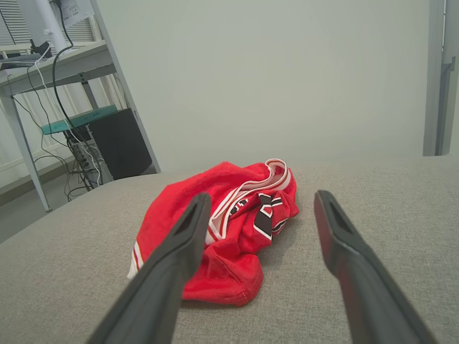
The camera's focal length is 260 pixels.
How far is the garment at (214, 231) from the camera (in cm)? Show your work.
True size ~ 16.5 cm
Edge pixels: (187, 299), (240, 167)
Size in the image = sqrt((240 - 187)**2 + (299 - 167)**2) = 142 px
Depth = focal length * true size / size in the image = 260 * 16.5 / 142 = 30.2 cm
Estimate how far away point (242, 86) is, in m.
0.807
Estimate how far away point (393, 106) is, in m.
0.708
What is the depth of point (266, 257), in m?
0.295
